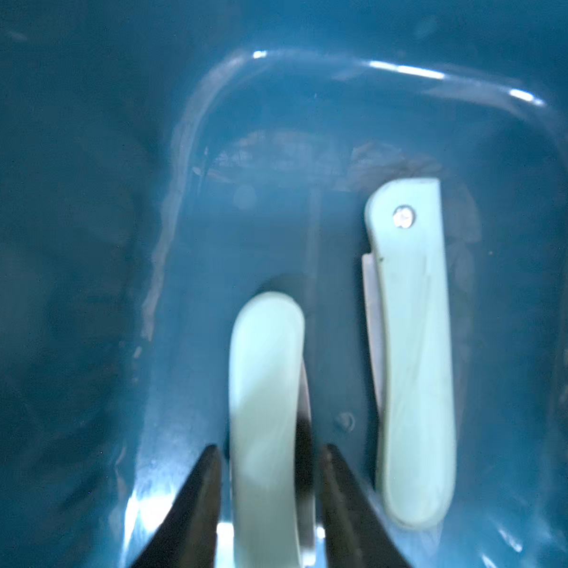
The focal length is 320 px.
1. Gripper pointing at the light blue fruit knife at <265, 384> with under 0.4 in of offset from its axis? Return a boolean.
False
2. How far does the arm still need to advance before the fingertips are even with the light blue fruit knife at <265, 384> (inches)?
0.3
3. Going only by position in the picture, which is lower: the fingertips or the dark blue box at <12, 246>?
The fingertips
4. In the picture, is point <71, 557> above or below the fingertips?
Below
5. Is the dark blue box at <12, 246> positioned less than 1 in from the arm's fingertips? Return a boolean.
False
